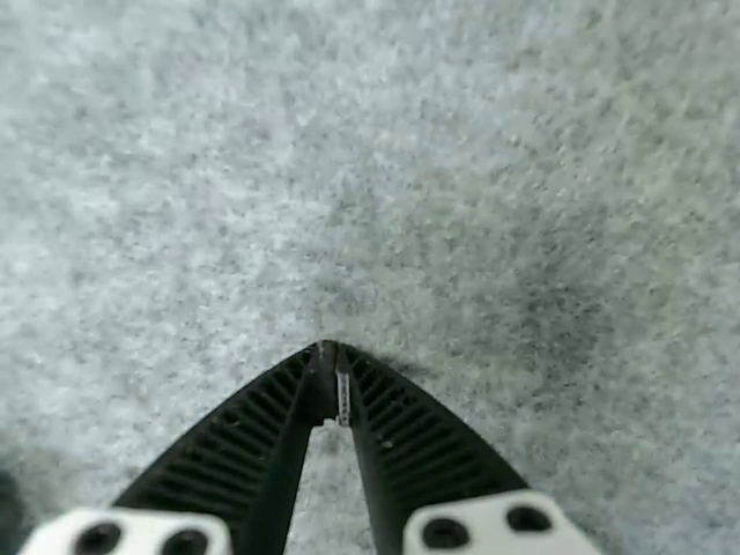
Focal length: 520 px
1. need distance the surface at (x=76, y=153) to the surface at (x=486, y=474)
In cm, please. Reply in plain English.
~10 cm
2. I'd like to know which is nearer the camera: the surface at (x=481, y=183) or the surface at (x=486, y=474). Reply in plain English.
The surface at (x=486, y=474), by the look of it.
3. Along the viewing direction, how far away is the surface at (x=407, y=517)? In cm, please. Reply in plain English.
That's 8 cm.
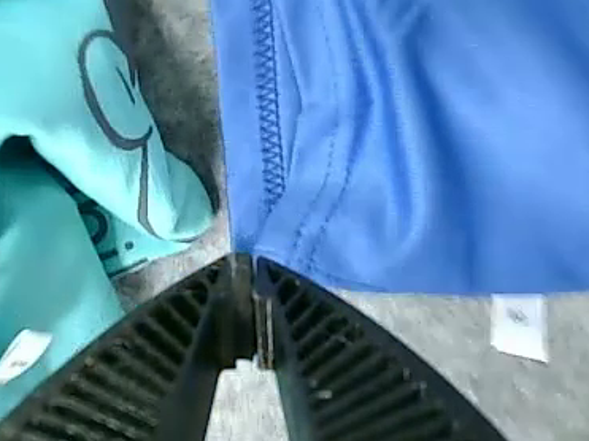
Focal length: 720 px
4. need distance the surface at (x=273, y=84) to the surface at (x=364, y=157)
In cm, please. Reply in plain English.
~3 cm
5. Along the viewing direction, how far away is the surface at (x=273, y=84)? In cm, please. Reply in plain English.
That's 18 cm.
